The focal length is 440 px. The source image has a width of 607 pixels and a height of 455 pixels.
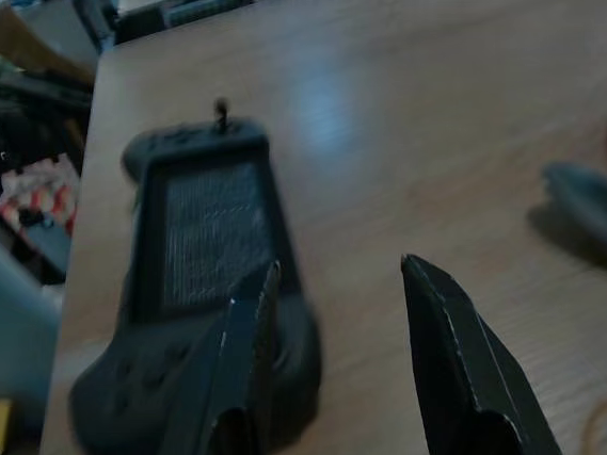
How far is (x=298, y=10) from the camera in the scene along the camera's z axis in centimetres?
43.6

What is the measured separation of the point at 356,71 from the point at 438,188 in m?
0.141

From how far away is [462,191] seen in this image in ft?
0.690

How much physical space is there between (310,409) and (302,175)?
13.0cm

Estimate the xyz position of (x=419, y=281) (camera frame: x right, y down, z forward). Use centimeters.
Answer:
(2.4, 1.1, 9.0)

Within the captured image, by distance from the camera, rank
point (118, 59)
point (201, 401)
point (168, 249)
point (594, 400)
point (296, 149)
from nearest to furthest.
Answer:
point (201, 401), point (594, 400), point (168, 249), point (296, 149), point (118, 59)

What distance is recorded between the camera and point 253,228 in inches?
7.46

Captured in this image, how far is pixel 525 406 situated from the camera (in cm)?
6.6

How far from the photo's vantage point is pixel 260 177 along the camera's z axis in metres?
0.215

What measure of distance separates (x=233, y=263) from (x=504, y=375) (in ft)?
0.404

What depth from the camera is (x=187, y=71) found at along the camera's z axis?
380 mm

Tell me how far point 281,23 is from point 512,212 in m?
0.311

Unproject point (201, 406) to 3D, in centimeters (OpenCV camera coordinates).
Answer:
(-1.6, 2.9, 7.1)

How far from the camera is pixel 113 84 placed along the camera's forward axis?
0.399 m

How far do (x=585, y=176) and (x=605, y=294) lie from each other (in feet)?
0.199

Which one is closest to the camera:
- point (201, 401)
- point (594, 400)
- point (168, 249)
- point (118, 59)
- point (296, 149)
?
point (201, 401)

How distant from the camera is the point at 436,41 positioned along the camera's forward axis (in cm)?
32.8

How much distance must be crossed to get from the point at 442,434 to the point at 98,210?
0.241 m

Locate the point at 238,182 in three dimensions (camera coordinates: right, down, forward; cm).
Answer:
(-3.1, -2.2, 21.1)

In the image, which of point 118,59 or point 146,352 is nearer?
point 146,352

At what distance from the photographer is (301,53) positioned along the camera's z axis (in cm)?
35.8

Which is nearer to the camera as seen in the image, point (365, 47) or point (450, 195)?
point (450, 195)

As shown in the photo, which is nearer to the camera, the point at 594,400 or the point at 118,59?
the point at 594,400
